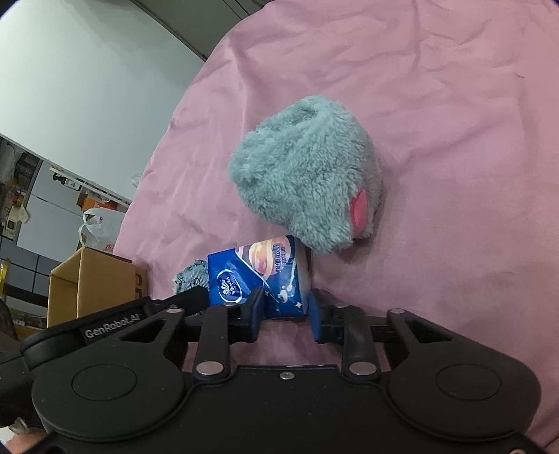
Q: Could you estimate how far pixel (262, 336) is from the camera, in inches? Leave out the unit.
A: 6.7
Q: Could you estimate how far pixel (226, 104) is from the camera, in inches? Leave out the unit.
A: 11.4
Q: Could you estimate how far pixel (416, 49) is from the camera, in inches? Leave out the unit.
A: 6.4
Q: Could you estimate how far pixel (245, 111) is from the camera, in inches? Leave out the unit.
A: 9.9
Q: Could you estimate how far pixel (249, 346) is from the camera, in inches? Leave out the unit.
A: 6.8
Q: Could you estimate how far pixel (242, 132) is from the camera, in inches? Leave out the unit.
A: 9.6
